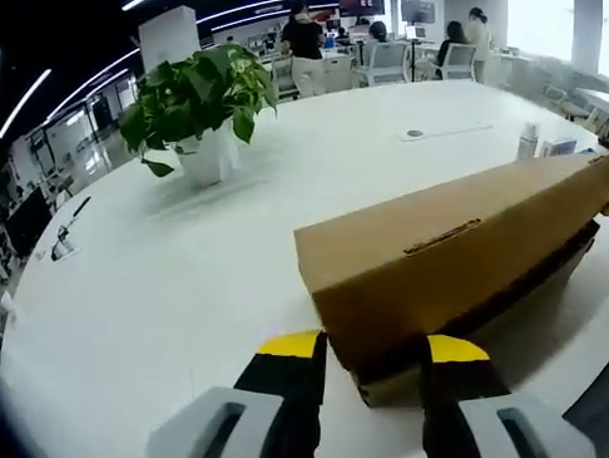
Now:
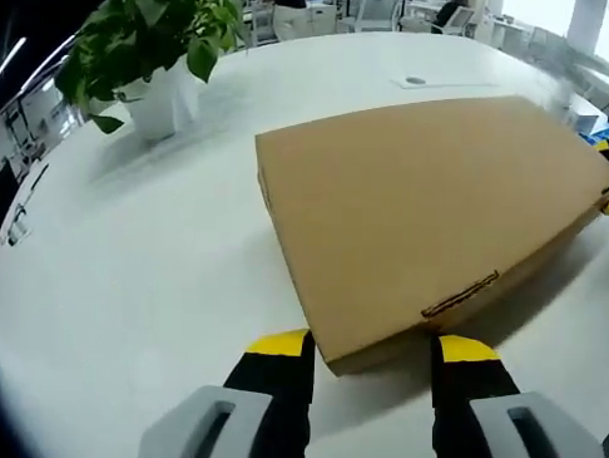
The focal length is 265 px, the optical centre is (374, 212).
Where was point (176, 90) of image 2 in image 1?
[221, 147]
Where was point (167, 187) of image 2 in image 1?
[221, 223]
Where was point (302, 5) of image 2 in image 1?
[318, 56]
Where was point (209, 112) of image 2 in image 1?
[248, 165]
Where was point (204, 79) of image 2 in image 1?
[247, 141]
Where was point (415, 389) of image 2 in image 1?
hidden
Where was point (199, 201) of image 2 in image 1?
[249, 233]
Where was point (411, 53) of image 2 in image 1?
[415, 105]
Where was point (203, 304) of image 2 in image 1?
[255, 298]
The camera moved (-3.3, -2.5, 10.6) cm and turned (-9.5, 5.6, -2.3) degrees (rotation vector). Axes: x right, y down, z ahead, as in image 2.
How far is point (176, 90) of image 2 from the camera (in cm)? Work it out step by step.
In image 1: (221, 147)
Lens distortion: too large to triangulate
Depth ~ 30.3 cm
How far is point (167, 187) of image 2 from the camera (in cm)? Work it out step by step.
In image 1: (221, 223)
Lens distortion: too large to triangulate
Depth ~ 26.3 cm
